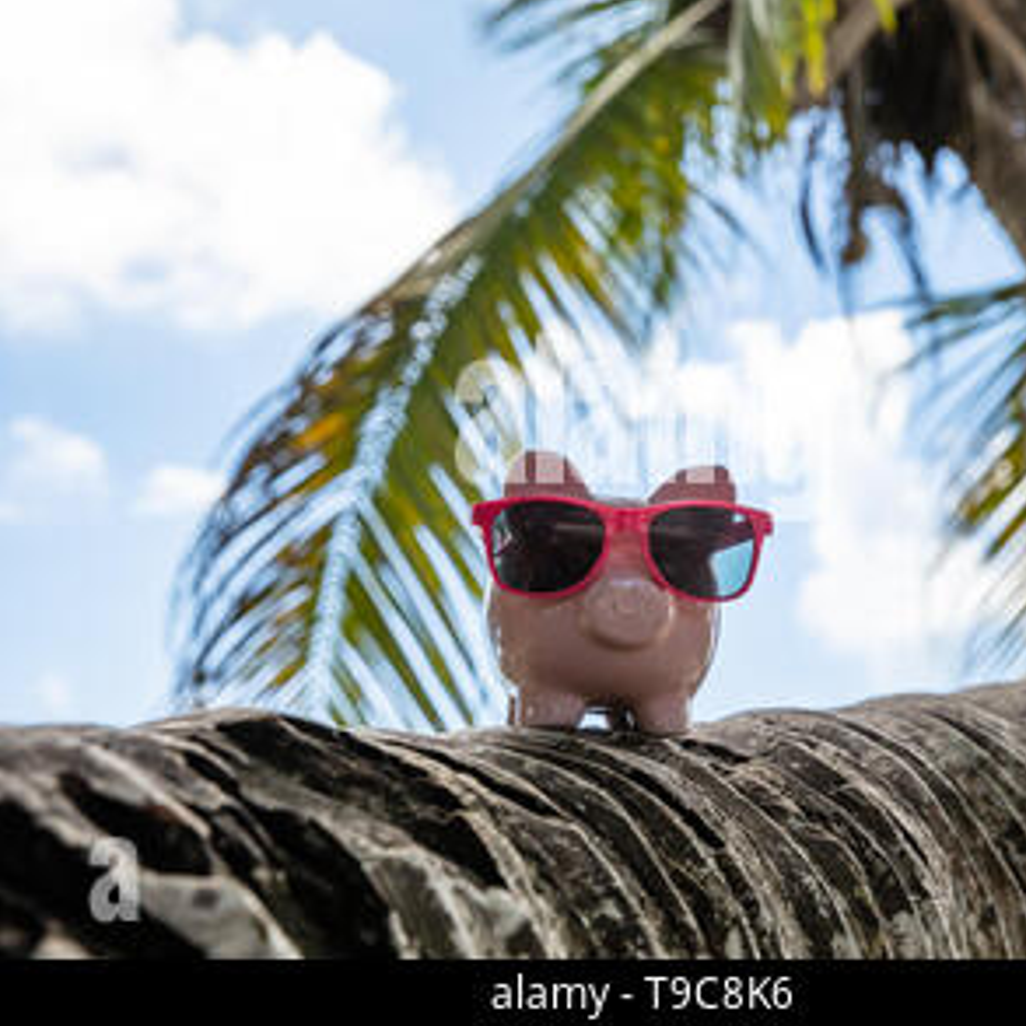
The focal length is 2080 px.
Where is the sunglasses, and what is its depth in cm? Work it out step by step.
Position in the image: (593, 530)
Edges: (488, 541), (758, 548)
Span in pixels = √((758 − 488)² + (548 − 541)²) = 270 px
True span ≈ 13.1 cm
Depth = focal length × true span / span in pixels = 2080 × 13.1 / 270 = 100.9 cm
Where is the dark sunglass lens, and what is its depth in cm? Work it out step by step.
Position in the image: (544, 544)
Edges: (491, 555), (604, 537)
Span in pixels = √((604 − 491)² + (555 − 537)²) = 114 px
True span ≈ 5.5 cm
Depth = focal length × true span / span in pixels = 2080 × 5.5 / 114 = 100.4 cm
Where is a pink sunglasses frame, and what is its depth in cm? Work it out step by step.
Position in the image: (614, 530)
Edges: (481, 534), (772, 534)
Span in pixels = 772 − 481 = 291 px
True span ≈ 14.0 cm
Depth = focal length × true span / span in pixels = 2080 × 14.0 / 291 = 100.1 cm
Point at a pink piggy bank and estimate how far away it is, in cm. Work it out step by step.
Position in the image: (611, 590)
Edges: (502, 670), (740, 505)
Span in pixels = √((740 − 502)² + (670 − 505)²) = 290 px
True span ≈ 14.0 cm
Depth = focal length × true span / span in pixels = 2080 × 14.0 / 290 = 100.4 cm
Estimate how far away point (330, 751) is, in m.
0.795
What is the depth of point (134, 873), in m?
0.700
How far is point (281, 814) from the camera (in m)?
0.750
